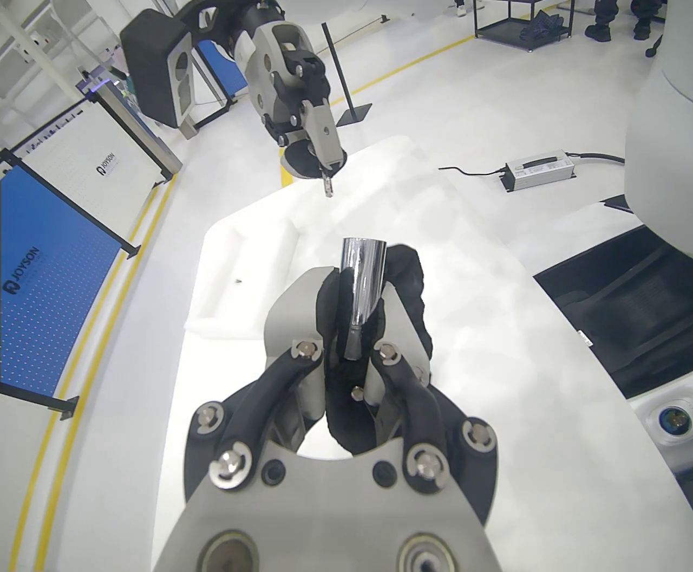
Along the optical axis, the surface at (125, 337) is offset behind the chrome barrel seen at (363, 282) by 165.2 cm.
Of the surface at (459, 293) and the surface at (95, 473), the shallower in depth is the surface at (459, 293).
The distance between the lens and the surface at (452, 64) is 214.1 cm.
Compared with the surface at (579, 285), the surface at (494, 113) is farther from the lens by 95.7 cm.
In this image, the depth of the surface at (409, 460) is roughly 5.9 cm.
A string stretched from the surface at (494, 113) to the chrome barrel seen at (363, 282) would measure 210.6 cm.
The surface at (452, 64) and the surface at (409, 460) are 308.3 cm apart.
